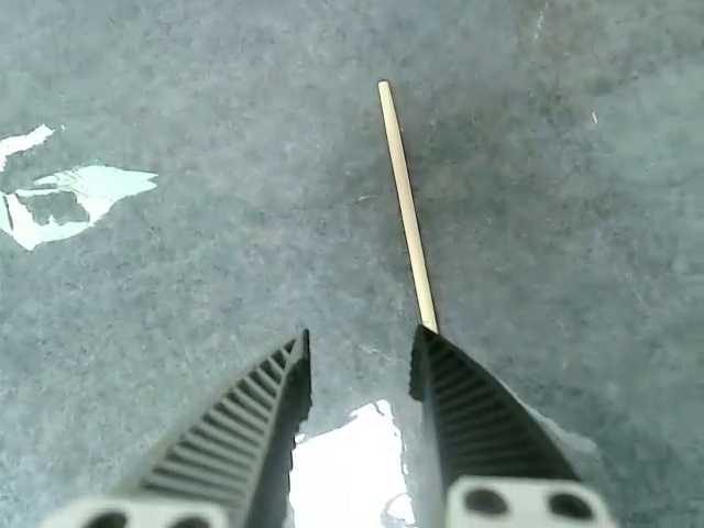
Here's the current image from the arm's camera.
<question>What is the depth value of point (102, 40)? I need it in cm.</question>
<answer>about 23.5 centimeters</answer>
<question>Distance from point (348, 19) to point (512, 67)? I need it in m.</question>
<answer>about 0.074 meters</answer>
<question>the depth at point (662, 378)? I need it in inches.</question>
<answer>about 8.0 inches</answer>
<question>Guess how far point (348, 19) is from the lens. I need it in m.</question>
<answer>about 0.219 meters</answer>
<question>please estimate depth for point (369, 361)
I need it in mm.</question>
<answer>about 219 millimeters</answer>
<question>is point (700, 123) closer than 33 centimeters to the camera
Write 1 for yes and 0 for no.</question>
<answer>1</answer>
